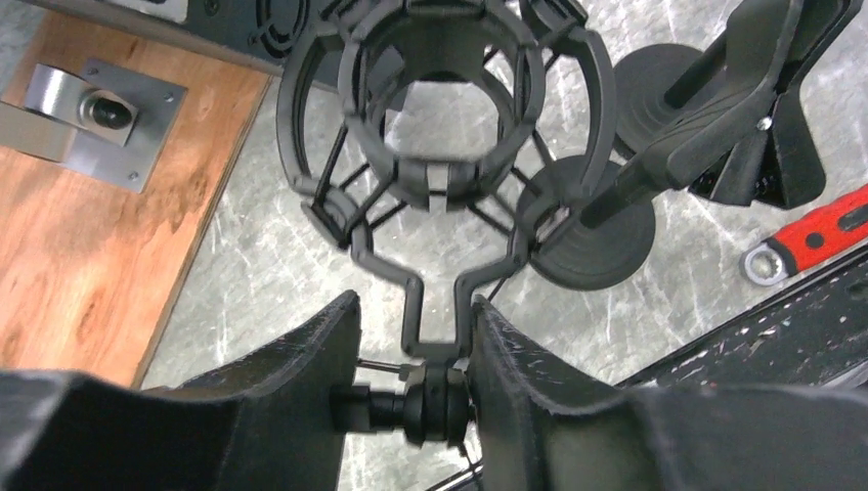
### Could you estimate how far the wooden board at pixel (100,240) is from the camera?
368 mm

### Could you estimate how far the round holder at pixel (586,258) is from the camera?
346 mm

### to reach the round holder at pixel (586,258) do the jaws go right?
yes

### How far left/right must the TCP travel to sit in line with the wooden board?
275 mm to the left

